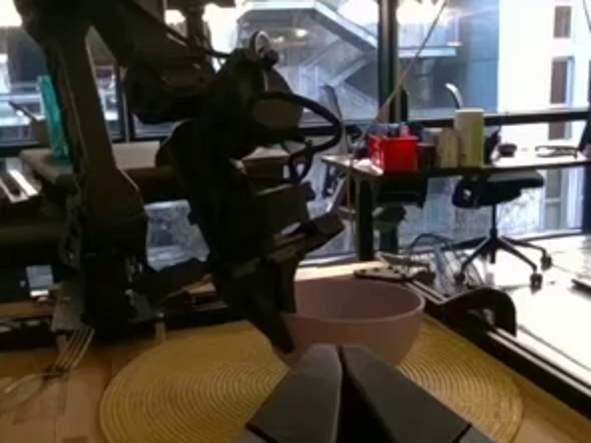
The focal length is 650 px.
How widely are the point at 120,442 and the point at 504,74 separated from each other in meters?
3.775

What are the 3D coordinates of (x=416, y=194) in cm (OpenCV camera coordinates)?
(48.4, -10.4, 264.1)

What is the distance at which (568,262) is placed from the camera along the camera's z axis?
142.24 inches

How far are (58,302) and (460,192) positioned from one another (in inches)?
106.72

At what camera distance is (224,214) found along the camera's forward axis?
52.6 centimetres

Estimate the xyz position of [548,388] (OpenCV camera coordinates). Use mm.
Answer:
(217, 144, 555)

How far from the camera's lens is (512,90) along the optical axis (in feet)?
12.779

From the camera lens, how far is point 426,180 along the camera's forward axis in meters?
2.511

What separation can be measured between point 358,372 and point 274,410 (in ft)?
0.061

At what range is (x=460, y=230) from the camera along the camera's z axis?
3595 mm

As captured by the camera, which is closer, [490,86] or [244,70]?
[244,70]

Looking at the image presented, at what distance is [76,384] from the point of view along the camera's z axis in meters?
0.604

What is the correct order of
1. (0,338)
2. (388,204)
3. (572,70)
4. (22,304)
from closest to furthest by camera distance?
1. (0,338)
2. (22,304)
3. (388,204)
4. (572,70)

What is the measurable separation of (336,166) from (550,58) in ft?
6.010

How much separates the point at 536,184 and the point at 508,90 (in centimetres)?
101.2

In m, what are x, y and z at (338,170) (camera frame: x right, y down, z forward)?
(0.188, -0.220, 2.902)

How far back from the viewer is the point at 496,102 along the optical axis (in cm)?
388.2

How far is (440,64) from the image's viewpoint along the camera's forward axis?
3736mm

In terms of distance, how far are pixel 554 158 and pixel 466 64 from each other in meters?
1.304

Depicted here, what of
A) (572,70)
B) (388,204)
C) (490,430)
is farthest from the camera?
(572,70)

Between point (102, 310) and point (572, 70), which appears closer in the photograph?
point (102, 310)

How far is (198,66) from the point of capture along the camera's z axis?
0.569 metres

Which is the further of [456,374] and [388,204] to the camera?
[388,204]
